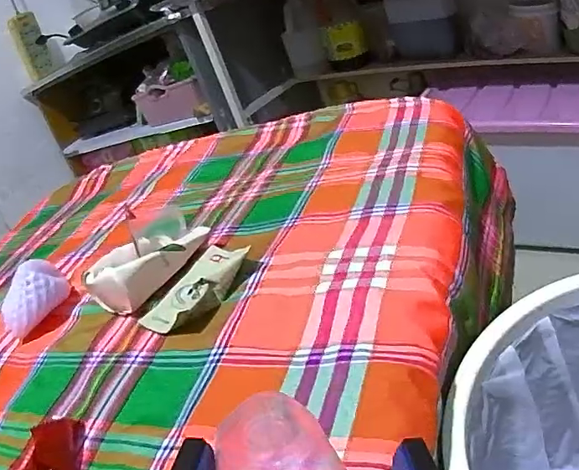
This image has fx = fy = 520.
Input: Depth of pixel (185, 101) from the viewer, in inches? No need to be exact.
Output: Around 49 in.
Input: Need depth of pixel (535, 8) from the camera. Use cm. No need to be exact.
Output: The depth is 99 cm.
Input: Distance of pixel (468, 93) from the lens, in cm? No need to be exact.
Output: Maybe 111 cm.
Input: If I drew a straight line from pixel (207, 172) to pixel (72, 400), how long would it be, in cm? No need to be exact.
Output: Around 32 cm.
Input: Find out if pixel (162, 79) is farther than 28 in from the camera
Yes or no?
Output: Yes.
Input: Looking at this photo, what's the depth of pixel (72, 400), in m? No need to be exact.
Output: Around 0.29 m.
